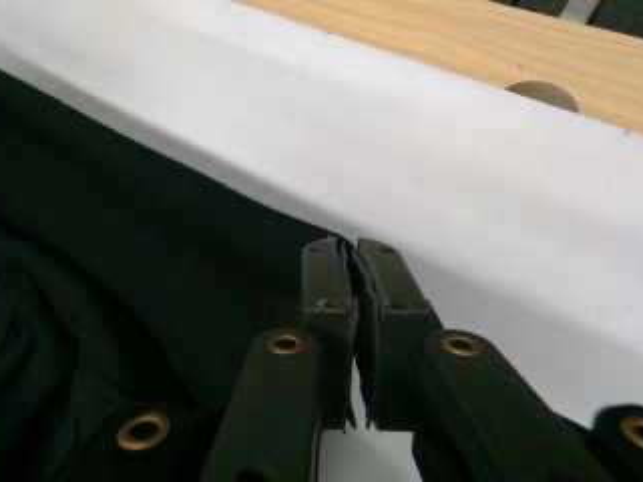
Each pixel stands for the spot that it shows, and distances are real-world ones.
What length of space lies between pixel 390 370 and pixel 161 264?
0.166m

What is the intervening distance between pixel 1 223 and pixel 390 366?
254 mm

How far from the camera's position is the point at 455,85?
276mm

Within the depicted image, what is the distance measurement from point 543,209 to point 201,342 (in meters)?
0.184

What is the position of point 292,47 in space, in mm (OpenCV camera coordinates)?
(-21, -140, 315)

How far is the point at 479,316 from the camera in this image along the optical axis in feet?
0.694

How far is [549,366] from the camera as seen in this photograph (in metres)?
0.197

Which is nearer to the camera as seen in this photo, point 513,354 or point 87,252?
point 513,354

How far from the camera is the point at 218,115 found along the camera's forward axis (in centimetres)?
29.6

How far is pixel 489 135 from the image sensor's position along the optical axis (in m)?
0.256

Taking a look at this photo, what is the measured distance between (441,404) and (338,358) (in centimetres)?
2.2

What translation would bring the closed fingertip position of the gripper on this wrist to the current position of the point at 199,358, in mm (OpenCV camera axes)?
(-60, 47, 85)

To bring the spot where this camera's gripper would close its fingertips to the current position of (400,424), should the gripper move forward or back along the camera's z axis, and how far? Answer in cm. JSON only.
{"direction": "back", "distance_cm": 3.5}

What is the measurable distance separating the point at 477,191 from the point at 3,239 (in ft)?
0.855

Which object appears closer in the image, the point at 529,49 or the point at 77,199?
the point at 77,199

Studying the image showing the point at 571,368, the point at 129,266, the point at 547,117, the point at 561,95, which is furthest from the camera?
the point at 561,95

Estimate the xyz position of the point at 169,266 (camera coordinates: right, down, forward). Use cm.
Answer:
(-7.5, 1.2, 21.4)

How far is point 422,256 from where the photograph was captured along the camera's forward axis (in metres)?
0.229

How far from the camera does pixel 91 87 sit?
331 millimetres

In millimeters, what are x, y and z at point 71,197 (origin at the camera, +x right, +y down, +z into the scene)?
(-140, -24, 237)

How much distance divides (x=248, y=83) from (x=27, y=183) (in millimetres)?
155

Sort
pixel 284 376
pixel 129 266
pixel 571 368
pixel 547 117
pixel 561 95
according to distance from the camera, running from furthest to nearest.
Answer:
pixel 561 95
pixel 547 117
pixel 129 266
pixel 571 368
pixel 284 376

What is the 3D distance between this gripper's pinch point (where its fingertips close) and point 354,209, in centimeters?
13.8

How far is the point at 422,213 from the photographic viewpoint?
0.240 metres

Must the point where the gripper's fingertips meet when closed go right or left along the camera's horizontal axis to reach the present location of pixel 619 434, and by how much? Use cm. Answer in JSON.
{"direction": "right", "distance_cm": 3.2}

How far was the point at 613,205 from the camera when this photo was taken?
226 mm
